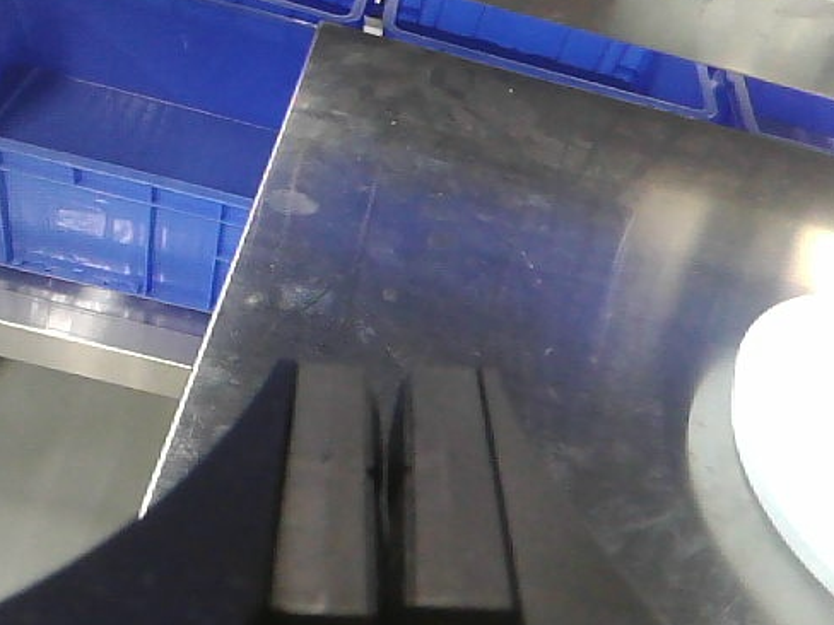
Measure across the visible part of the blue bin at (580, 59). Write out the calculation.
Actual span ≈ 41.2 cm
Edges: (384, 6), (714, 96)
Span in pixels = sqrt((714 - 384)^2 + (96 - 6)^2) = 342 px
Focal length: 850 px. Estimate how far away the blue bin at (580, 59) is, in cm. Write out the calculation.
Depth = focal length * actual span / span in pixels = 850 * 41.2 / 342 = 102.4 cm
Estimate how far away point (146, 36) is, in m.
1.020
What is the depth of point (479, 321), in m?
0.384
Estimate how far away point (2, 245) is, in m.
0.833
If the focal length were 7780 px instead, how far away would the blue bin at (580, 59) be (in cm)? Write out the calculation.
Depth = focal length * actual span / span in pixels = 7780 * 41.2 / 342 = 937.2 cm
